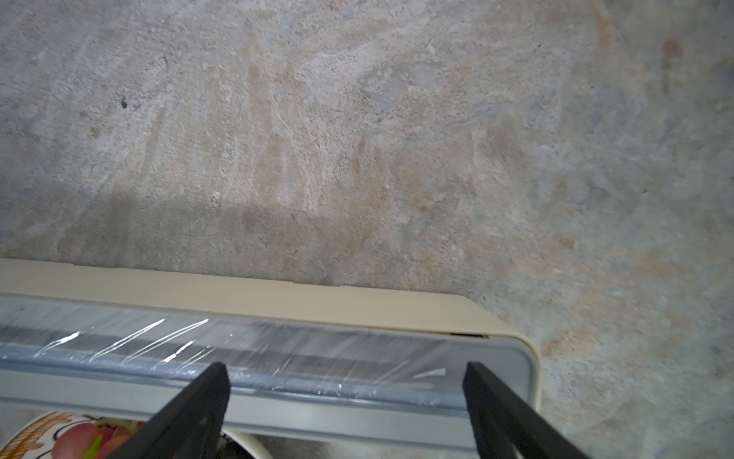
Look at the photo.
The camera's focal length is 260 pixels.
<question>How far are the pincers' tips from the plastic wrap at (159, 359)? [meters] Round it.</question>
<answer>0.09 m</answer>
